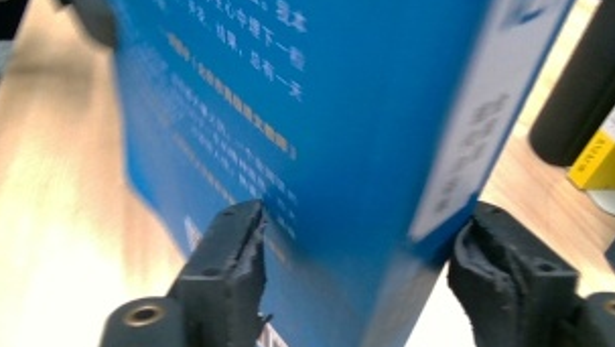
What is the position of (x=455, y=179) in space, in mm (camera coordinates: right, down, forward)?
(24, 1, 71)

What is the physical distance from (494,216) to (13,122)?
0.953ft

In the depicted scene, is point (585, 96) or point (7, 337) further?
point (585, 96)

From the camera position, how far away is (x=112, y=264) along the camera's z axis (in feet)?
0.679

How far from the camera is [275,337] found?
14.8 cm

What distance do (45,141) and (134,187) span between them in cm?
7.2

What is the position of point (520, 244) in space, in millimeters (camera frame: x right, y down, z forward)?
(37, 12, 75)

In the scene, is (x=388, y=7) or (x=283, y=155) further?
(x=283, y=155)

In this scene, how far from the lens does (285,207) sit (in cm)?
9.5

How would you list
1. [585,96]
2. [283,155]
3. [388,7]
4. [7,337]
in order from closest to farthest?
[388,7] → [283,155] → [7,337] → [585,96]

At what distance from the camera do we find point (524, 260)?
0.230ft

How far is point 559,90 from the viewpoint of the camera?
0.272 meters

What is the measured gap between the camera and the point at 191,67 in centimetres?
11.7

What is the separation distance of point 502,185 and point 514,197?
0.011m

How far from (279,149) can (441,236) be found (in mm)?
36

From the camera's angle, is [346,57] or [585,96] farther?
[585,96]

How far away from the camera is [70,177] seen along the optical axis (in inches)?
9.68

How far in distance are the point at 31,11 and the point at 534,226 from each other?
41.7cm

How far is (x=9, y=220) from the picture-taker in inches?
8.72

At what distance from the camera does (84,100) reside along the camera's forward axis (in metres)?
0.298

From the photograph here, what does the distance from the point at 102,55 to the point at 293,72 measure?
12.18 inches

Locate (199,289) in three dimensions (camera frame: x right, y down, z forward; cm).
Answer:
(-1.6, 1.8, 6.7)

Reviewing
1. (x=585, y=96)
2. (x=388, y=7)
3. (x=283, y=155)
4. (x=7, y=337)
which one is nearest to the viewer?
(x=388, y=7)
